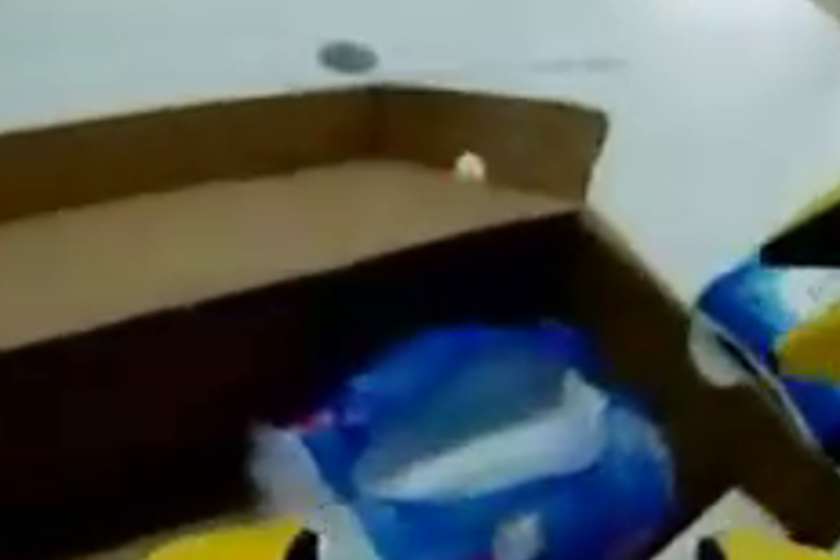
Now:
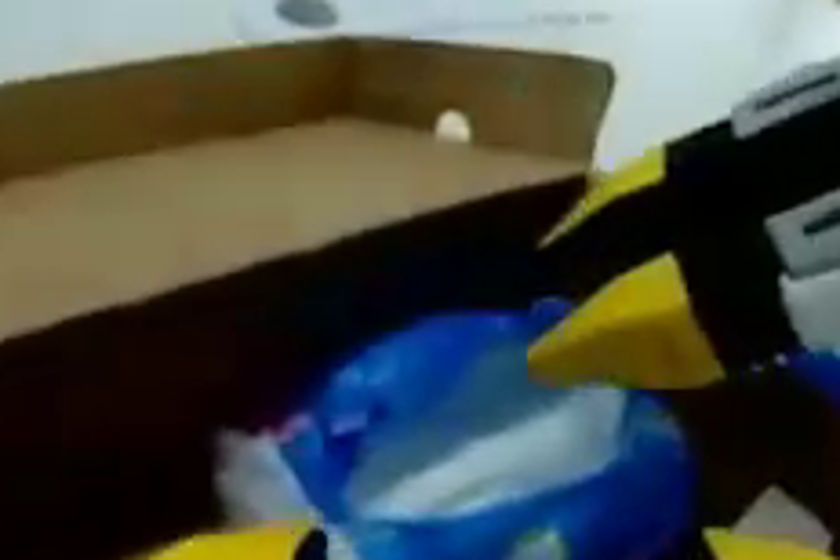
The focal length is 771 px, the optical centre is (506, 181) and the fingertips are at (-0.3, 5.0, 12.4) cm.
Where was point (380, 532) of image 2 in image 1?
[382, 510]
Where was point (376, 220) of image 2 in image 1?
[396, 245]
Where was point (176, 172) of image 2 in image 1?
[222, 200]
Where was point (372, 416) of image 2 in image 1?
[382, 412]
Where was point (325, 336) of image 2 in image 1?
[347, 342]
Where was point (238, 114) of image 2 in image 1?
[279, 151]
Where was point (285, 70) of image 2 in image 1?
[322, 114]
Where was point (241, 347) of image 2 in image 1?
[272, 348]
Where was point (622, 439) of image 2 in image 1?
[602, 440]
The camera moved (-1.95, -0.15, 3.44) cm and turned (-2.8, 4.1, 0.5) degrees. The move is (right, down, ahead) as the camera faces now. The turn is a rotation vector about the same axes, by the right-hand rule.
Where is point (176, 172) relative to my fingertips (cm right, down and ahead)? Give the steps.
In image 1: (222, 200)
Lens distortion: too large to triangulate
Estimated depth: about 26.4 cm
Right of the camera: about -12.1 cm
Down from the camera: about -0.3 cm
Offset = (right, down, depth) - fingertips = (-12.1, -0.3, 26.4) - (-0.3, 5.0, 12.4) = (-11.8, -5.3, 14.0) cm
Between the fingers? no
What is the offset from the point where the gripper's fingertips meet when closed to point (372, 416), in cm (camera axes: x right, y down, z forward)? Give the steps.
In image 1: (382, 412)
Lens distortion: small
Corrected for the turn = (382, 412) rotated by (2.8, -4.1, -0.5) degrees = (329, 376)
Disparity in x = 329 - 372 = -43 px
Pixels from centre = 329 - 506 = -177 px
Depth = (focal length * move right - pixels from centre * move ahead) / disparity = (771 * (-1.95) - (-177) * 3.44) / (-43) = (-1503.45 - (-608.88)) / (-43) = -894.57 / (-43) = 20.8 cm
Right of the camera: about -3.8 cm
Down from the camera: about 6.6 cm
Offset = (right, down, depth) - fingertips = (-3.8, 6.6, 20.8) - (-0.3, 5.0, 12.4) = (-3.5, 1.6, 8.4) cm
Between the fingers? no
